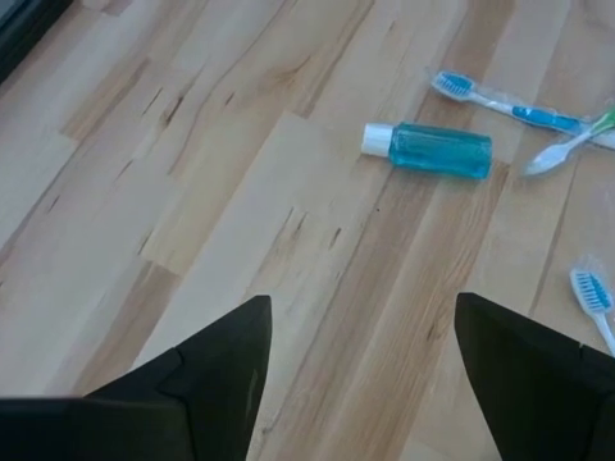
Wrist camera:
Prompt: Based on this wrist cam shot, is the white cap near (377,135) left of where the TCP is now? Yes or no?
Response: No.

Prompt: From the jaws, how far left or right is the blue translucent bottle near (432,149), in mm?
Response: I'd say 61 mm to the right.

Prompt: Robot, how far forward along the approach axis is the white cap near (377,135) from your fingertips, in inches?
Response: The white cap near (377,135) is 8.1 in ahead.

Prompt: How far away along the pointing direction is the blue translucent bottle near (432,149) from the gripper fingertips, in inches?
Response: Roughly 7.8 in.

